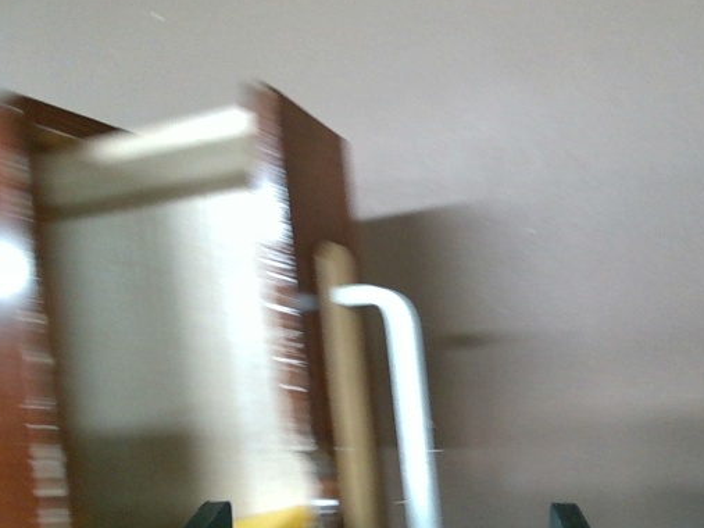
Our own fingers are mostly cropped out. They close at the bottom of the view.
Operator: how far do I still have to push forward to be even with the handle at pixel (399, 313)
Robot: 2.9 inches
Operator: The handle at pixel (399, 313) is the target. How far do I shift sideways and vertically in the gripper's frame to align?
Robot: left: 0.1 inches; up: 2.2 inches
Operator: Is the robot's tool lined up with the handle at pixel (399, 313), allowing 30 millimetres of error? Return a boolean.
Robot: false
